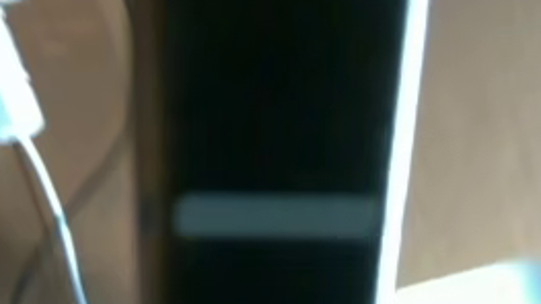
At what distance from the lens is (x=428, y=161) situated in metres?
0.928

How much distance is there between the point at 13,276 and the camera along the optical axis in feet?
1.609

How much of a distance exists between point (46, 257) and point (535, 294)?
2731 millimetres

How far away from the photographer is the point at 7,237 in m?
0.502

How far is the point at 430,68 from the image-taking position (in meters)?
0.910

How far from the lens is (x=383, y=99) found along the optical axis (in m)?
0.047

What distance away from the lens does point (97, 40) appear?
0.897 meters

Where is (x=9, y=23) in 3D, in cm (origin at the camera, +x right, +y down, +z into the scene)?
(-24.7, -12.0, 63.0)

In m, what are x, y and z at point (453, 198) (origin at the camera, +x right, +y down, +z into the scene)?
(0.251, 0.065, 0.932)

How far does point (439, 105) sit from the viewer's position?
3.005ft

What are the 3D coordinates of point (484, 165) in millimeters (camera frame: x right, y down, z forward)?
(287, 20, 919)

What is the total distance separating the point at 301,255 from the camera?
0.049 metres

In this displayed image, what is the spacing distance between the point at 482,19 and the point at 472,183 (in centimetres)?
21.6

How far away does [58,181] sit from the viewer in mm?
625
